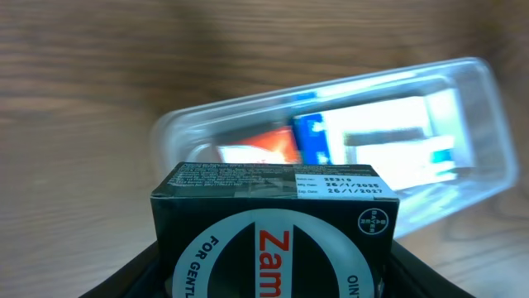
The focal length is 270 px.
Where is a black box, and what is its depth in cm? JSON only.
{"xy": [274, 230], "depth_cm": 6.7}
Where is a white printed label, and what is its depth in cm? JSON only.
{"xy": [318, 186], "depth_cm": 7.1}
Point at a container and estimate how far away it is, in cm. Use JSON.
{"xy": [455, 83], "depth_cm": 29.5}
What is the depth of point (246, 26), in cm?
29.8
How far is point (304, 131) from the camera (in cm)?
27.7
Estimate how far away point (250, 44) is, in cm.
29.7
